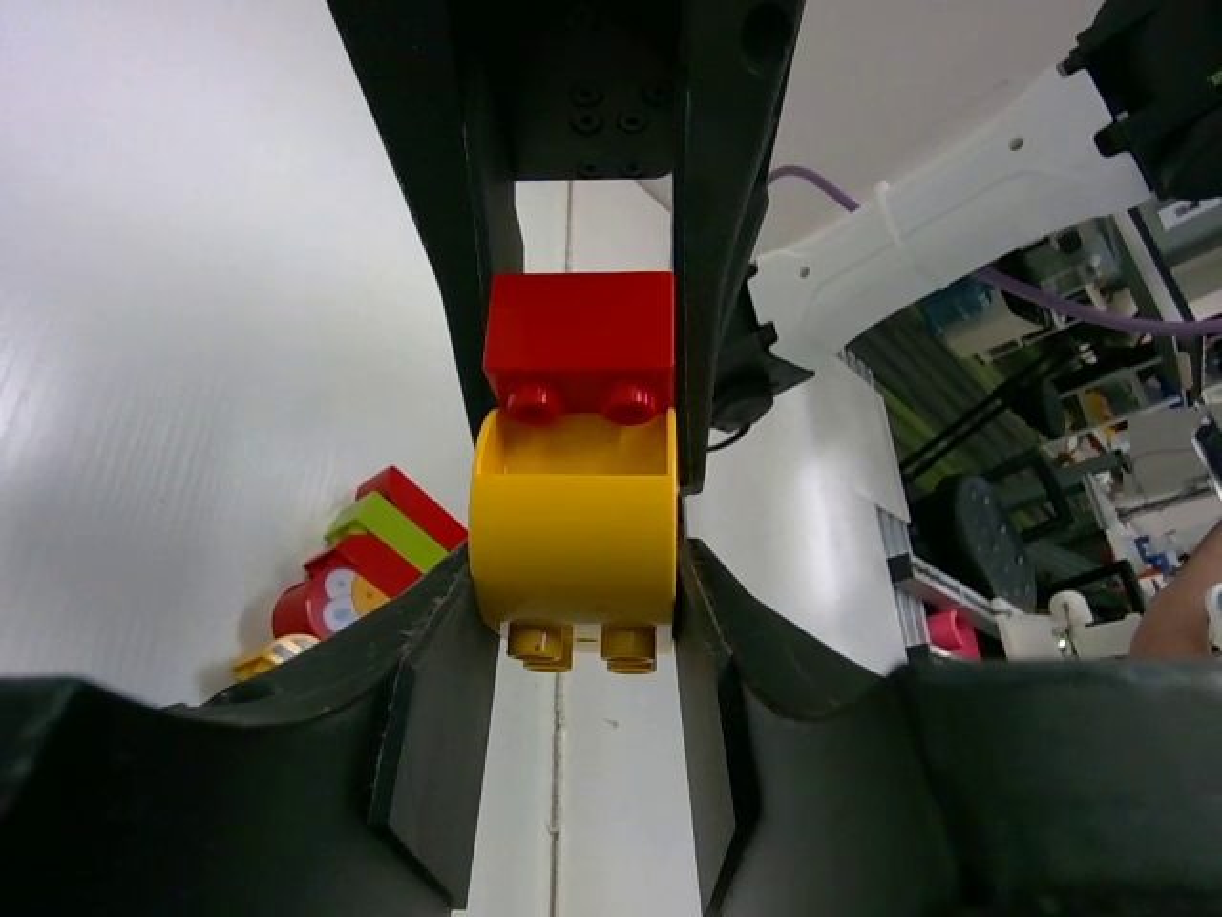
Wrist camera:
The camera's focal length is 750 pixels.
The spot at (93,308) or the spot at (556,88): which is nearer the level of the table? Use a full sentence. Of the spot at (93,308) and the spot at (556,88), the spot at (93,308) is lower.
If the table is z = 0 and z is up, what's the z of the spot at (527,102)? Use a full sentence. Relative to the table, the height of the spot at (527,102) is 26 cm.
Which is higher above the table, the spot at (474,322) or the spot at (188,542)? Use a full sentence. Of the spot at (474,322) and the spot at (188,542), the spot at (474,322) is higher.
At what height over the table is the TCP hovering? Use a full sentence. The fingertips are 24 cm off the table.
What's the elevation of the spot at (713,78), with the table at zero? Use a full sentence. Relative to the table, the height of the spot at (713,78) is 30 cm.
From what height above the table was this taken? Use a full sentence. The camera is 34 cm above the table.
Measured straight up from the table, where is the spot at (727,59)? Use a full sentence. Relative to the table, the height of the spot at (727,59) is 30 cm.
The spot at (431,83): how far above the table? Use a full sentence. Relative to the table, the height of the spot at (431,83) is 27 cm.
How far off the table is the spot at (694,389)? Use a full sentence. The spot at (694,389) is 27 cm above the table.
